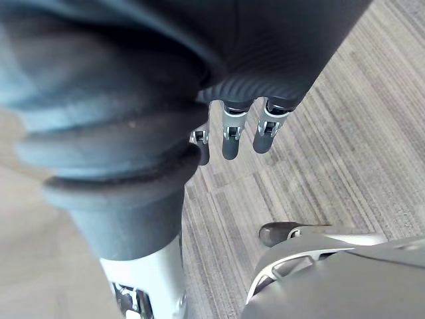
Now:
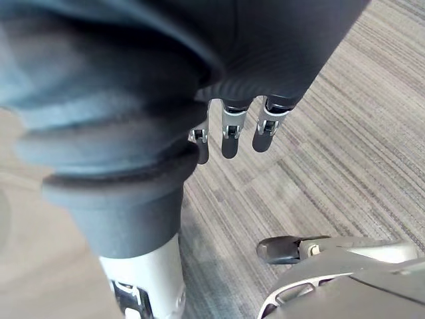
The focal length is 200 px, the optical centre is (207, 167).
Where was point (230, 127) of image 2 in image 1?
on the gripper
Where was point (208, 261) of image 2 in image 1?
hidden
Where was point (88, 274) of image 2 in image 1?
[32, 258]
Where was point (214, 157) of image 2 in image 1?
hidden
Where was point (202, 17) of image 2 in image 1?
on the gripper
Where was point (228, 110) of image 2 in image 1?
on the gripper
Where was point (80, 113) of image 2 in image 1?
on the gripper
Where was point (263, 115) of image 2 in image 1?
on the gripper
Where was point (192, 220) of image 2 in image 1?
hidden
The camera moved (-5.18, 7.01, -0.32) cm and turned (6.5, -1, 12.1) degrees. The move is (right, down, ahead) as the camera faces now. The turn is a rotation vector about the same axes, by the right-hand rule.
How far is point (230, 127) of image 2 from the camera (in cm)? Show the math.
Same point in image 1: it moves with the camera, so can't triangulate
Estimated depth: about 17.0 cm
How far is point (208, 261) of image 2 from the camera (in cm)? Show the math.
Same point in image 1: hidden, so can't triangulate
Estimated depth: about 56.5 cm
